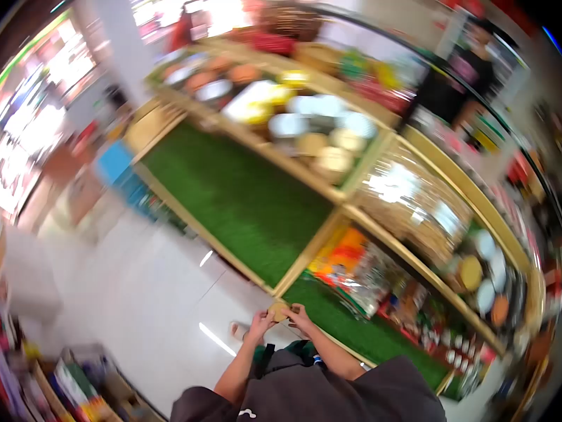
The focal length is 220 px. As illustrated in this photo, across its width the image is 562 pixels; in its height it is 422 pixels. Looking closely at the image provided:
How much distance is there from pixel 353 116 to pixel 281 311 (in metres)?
0.68

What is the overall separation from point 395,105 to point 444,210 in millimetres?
405

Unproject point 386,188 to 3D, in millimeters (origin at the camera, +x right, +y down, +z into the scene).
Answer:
(288, -65, 541)

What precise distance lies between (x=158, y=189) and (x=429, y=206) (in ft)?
4.35

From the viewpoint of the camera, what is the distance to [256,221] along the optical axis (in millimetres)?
996

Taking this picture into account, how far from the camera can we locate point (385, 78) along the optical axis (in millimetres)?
540

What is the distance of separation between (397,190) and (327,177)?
0.657 ft

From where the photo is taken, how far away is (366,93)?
65.0 centimetres

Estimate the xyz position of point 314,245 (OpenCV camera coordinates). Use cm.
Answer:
(14.4, 14.9, 92.1)

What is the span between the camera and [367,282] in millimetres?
812

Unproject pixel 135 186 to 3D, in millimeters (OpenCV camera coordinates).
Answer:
(-976, -179, 1208)

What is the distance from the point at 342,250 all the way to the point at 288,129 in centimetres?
57.1

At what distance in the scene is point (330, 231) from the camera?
0.93 meters

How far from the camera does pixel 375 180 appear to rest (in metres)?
0.55

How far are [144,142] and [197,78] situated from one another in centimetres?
85.9

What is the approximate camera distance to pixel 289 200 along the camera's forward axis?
1.03 metres

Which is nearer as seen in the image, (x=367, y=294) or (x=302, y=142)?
(x=302, y=142)

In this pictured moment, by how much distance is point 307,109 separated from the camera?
55.0cm

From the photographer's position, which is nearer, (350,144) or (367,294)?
(350,144)

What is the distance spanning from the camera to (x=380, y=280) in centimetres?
79.5
